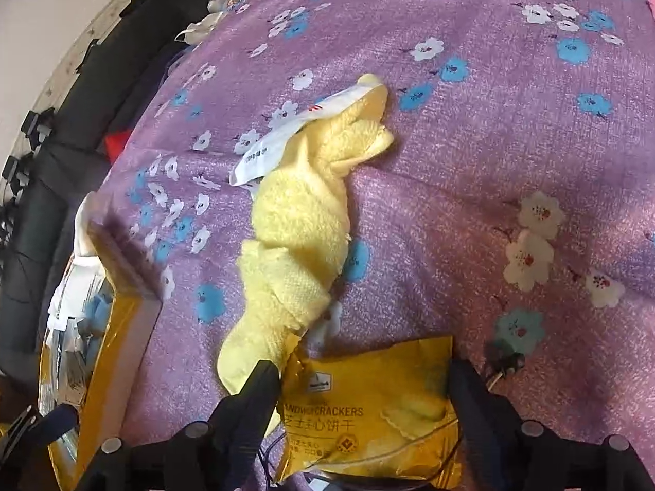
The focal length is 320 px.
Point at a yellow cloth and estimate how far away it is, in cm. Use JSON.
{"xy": [290, 267], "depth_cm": 11.8}
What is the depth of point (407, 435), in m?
0.110
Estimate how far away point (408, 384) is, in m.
0.114
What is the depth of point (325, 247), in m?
0.134
